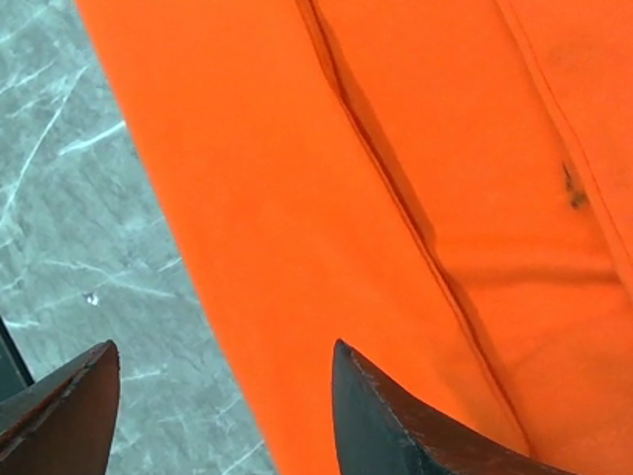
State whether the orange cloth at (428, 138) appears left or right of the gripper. right
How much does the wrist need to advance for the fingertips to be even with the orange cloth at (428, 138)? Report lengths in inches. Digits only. 3.9
